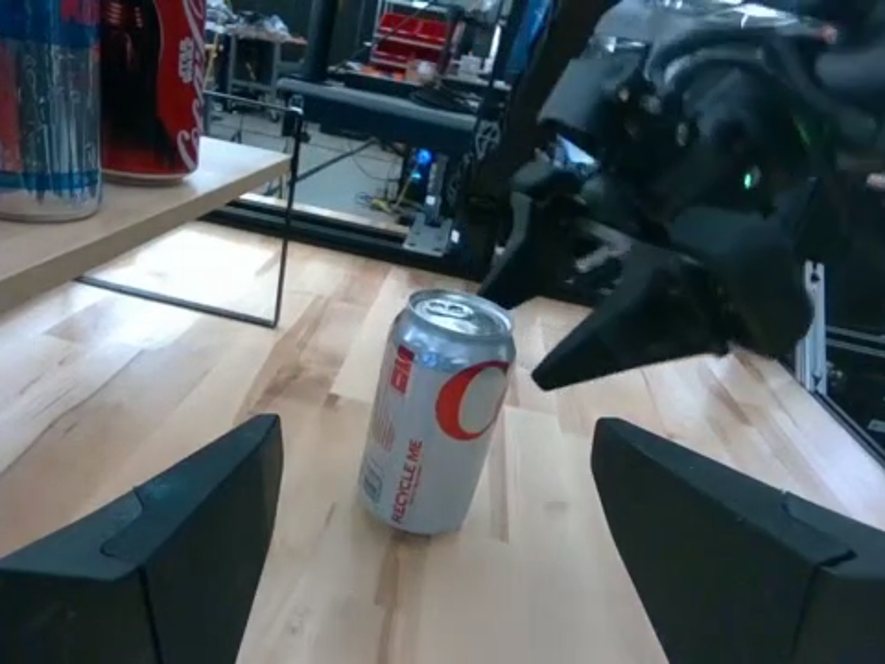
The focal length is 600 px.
* **forward end effector travel left to the can (cm):** 15.6
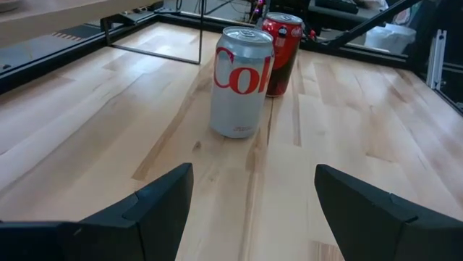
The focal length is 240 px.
* **forward end effector travel left to the silver can (cm):** 15.7
